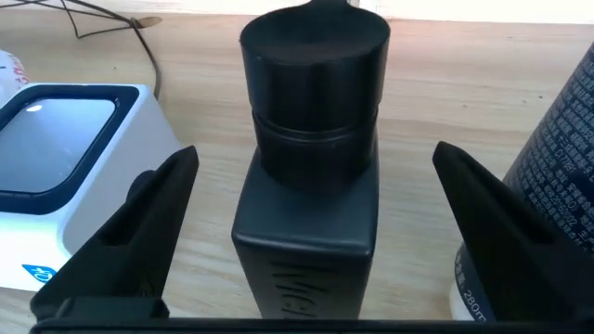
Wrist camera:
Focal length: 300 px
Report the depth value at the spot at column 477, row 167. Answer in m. 0.101 m.
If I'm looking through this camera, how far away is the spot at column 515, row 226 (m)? 0.080 m.
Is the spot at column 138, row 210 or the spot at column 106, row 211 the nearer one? The spot at column 138, row 210.
